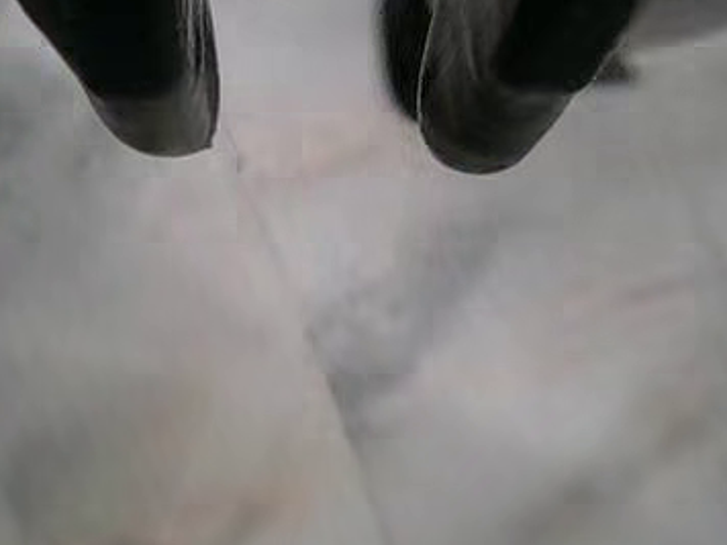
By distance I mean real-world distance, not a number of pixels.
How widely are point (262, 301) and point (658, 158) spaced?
1.068ft

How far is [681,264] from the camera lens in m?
0.649

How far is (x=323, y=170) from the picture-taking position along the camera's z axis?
0.619 m

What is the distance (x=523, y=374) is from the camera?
65.1 cm

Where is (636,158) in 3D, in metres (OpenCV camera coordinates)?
(0.211, -0.090, 0.639)

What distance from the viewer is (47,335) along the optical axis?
622 mm

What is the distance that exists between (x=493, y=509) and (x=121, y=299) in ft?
1.100

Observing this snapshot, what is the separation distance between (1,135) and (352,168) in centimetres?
27.3

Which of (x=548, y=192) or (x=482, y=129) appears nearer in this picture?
(x=482, y=129)

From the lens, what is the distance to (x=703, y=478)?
0.669 meters

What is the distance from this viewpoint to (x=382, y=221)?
2.052 feet

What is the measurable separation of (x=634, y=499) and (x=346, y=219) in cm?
31.8

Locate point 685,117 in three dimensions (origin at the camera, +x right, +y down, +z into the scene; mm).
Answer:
(248, -121, 638)

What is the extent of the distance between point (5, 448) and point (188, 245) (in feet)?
0.717

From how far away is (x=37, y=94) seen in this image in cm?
60.3

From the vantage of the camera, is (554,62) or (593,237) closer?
(554,62)

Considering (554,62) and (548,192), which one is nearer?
(554,62)

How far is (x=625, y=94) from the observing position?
2.078 feet

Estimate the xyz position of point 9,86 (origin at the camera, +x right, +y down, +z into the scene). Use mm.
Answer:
(-273, -144, 601)

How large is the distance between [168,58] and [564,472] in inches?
25.25

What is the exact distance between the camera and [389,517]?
656 mm
